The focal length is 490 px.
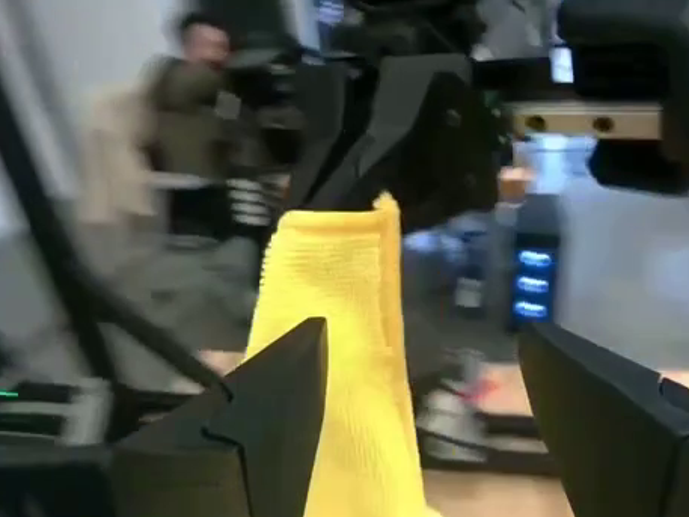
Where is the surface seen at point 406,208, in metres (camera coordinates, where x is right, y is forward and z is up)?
(0.020, 0.159, 0.016)

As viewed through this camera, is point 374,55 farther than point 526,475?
No

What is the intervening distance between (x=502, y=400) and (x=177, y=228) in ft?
7.071

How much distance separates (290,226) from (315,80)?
75mm

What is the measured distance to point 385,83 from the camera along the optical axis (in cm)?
15.9

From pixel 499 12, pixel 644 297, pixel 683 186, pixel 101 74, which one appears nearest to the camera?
pixel 683 186

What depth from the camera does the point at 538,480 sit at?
0.515 m

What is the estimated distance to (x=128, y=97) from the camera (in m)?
2.247

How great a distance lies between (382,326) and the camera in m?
0.136

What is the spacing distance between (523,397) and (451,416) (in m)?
0.122

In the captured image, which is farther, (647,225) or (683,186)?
(647,225)

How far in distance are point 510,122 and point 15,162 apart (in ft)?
1.668

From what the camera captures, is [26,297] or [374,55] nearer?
[374,55]

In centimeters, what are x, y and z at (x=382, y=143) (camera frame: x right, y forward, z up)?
(1.2, 14.8, 3.5)

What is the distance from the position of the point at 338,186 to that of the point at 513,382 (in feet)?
1.908

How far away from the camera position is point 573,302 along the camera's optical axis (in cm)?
231.4

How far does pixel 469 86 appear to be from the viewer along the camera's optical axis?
0.156 metres

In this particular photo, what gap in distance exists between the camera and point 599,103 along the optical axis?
14.7cm

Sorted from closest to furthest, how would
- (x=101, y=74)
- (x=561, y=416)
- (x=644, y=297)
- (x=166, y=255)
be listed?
(x=561, y=416), (x=644, y=297), (x=166, y=255), (x=101, y=74)

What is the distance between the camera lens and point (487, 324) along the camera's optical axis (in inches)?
82.83

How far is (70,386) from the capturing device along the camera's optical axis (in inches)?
29.59

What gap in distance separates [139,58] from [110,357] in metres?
3.658

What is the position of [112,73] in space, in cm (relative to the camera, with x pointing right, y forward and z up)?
(-169.4, 374.6, 136.3)
